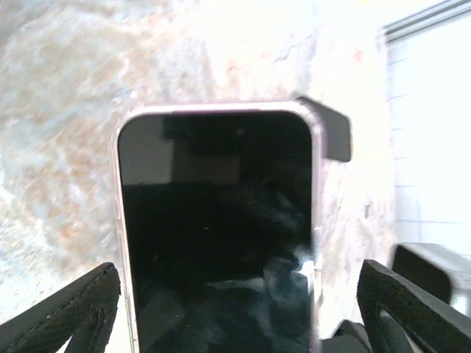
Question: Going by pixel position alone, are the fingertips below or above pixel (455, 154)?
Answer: below

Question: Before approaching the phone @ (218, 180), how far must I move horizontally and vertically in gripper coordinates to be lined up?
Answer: 0.008 metres left; 0.022 metres up

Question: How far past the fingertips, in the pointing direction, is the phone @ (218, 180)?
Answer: 0.027 metres

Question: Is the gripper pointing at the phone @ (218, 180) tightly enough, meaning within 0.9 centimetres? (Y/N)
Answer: N

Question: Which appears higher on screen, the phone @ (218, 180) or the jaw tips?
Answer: the phone @ (218, 180)

